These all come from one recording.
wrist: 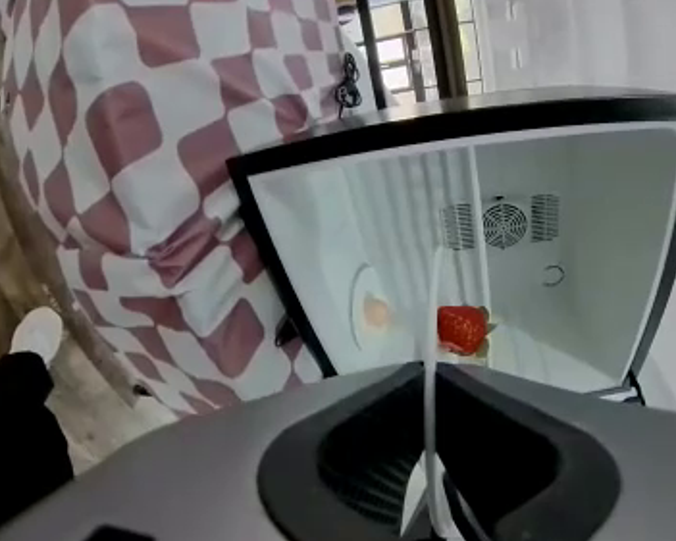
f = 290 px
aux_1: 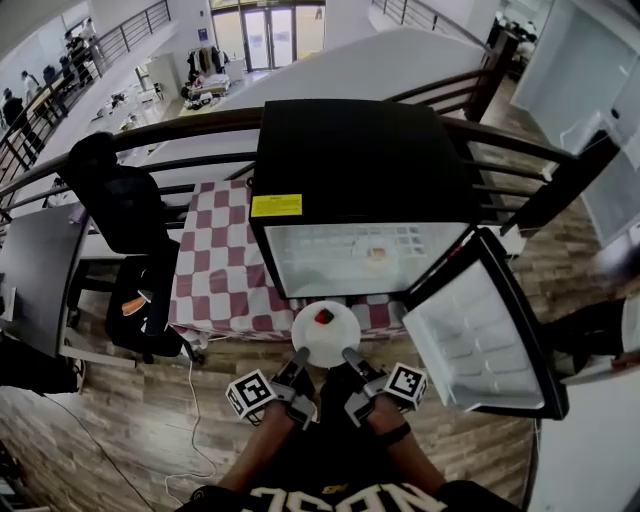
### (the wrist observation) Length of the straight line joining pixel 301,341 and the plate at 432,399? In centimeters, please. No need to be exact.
35 cm

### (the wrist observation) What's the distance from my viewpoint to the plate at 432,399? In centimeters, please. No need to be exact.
10 cm

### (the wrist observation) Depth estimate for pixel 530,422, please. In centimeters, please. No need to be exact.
6 cm

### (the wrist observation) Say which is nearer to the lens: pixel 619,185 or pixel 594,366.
Pixel 619,185

